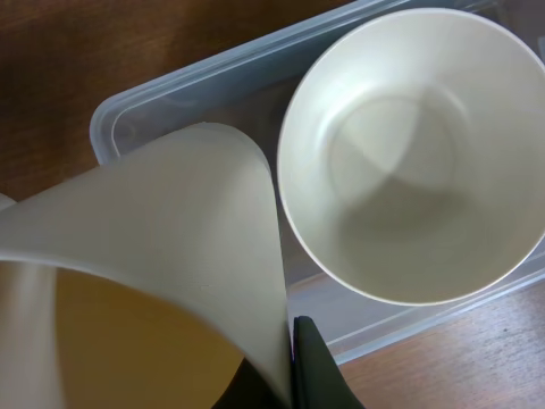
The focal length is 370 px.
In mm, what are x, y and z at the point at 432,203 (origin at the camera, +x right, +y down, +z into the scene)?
(121, 0, 272)

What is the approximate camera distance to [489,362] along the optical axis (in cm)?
33.7

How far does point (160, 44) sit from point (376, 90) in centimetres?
16.3

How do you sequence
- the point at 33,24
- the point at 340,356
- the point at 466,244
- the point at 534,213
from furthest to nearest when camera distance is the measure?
the point at 340,356, the point at 33,24, the point at 466,244, the point at 534,213

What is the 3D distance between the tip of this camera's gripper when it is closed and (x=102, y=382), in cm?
6.5

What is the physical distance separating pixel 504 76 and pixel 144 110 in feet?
0.716

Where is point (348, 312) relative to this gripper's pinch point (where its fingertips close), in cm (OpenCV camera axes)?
(6.3, 6.1, 22.5)

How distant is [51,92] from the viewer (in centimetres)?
28.0

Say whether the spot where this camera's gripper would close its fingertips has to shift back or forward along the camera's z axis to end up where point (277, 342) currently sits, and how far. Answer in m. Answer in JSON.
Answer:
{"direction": "back", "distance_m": 0.020}

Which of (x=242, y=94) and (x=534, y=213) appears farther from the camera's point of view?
(x=242, y=94)

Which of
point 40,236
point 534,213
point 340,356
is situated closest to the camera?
point 40,236

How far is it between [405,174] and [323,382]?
0.794 ft

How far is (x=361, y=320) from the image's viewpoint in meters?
0.322

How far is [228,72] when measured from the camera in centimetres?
21.4

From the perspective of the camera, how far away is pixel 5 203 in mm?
281

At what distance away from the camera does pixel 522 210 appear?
0.221 meters

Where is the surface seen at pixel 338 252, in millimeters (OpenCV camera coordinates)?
(45, 33, 248)

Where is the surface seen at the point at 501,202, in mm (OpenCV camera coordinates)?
(152, -1, 236)

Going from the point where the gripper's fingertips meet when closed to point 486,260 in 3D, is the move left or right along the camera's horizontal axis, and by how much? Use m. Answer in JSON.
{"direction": "right", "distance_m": 0.129}

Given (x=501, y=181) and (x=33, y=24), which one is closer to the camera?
(x=501, y=181)

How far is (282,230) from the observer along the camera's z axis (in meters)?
0.303

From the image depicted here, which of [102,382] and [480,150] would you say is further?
[480,150]

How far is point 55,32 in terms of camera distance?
27.3 centimetres

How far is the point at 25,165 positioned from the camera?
0.942 feet

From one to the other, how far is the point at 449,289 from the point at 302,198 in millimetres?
107

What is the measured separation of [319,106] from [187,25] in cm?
11.9

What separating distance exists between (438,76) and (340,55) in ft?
0.281
